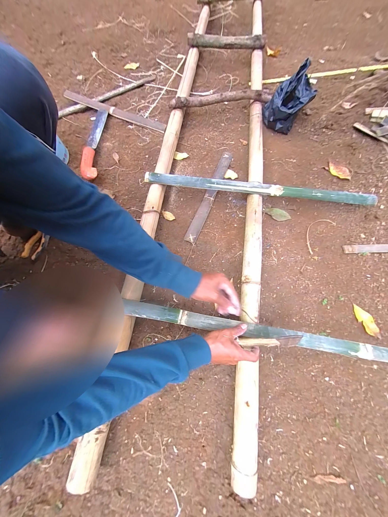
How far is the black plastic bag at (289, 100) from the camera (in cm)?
66.1
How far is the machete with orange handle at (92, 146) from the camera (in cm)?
68.7
